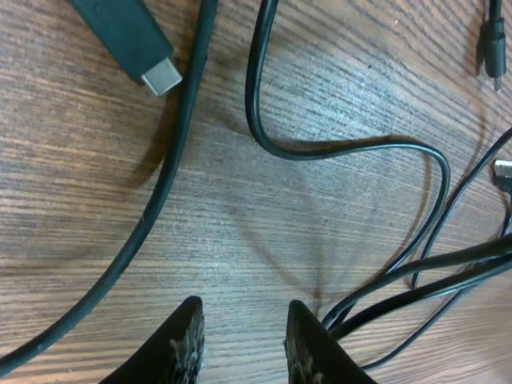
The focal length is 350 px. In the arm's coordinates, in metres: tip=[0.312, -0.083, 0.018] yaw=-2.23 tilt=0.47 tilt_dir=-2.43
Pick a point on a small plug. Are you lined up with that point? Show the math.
Small plug: pixel (510, 180)
Going straight down, the gripper lands at: (203, 243)
Offset right in the picture ≈ 0.178 m
Offset up in the picture ≈ -0.015 m, ignoring height (the point only appears above the landing spot because of the viewpoint)
Picture right, in the arm's axes = (cos(yaw), sin(yaw)) = (cos(-2.23), sin(-2.23)) = (-0.612, -0.790)
Picture up, in the arm's axes = (-sin(yaw), cos(yaw)) = (0.790, -0.612)
Move = offset right × picture right + offset up × picture up = 0.178 × (-0.612, -0.790) + (-0.015) × (0.790, -0.612) = (-0.121, -0.131) m
New position = tip + move = (0.312, -0.083) + (-0.121, -0.131) = (0.191, -0.214) m
Length of the move = √((-0.121)² + (-0.131)²) = 0.178 m
Lined up (within 0.02 m)? 0.178 ≥ 0.02, so no
